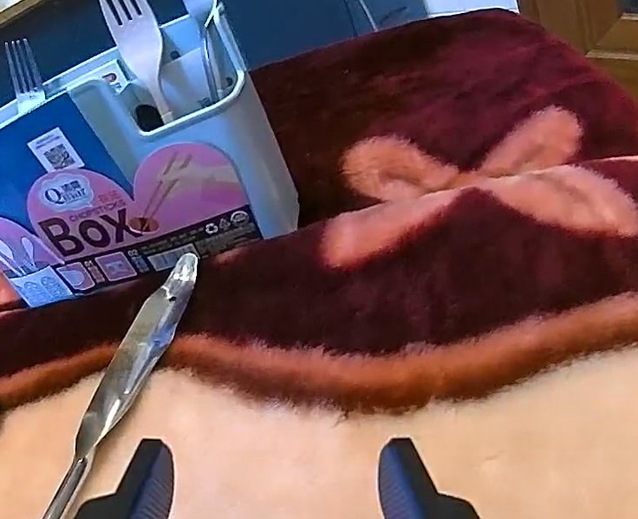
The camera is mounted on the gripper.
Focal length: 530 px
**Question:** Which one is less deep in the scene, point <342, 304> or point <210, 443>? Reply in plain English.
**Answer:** Of point <342, 304> and point <210, 443>, the shallower in depth is point <210, 443>.

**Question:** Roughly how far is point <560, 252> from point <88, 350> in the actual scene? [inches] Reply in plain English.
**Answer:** Straight-line distance, point <560, 252> to point <88, 350>: 8.4 inches.

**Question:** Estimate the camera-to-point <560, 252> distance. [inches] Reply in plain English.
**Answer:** From the lens, point <560, 252> is about 7.4 inches away.

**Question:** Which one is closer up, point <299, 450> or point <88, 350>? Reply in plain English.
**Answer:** In the depth comparison of point <299, 450> and point <88, 350>, the closer one is point <299, 450>.

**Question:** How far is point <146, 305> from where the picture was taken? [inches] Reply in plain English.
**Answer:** The distance between the lens and point <146, 305> is 9.3 inches.

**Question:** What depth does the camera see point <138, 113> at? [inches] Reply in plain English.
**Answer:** Looking through the camera, point <138, 113> is about 10.5 inches away.

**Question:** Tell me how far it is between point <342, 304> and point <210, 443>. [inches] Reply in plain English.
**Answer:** A straight line from point <342, 304> to point <210, 443> would be 2.9 inches long.

